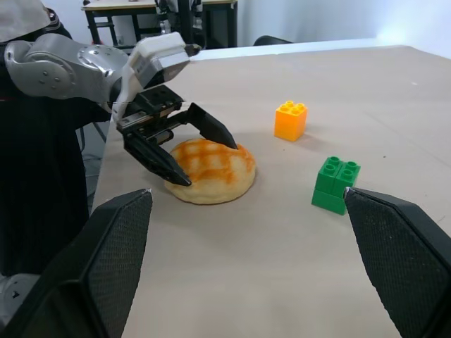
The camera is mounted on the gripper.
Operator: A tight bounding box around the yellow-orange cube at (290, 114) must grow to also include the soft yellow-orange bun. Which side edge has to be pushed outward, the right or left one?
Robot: Left.
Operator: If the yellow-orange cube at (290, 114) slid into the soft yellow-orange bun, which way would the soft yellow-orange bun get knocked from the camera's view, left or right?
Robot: Left.
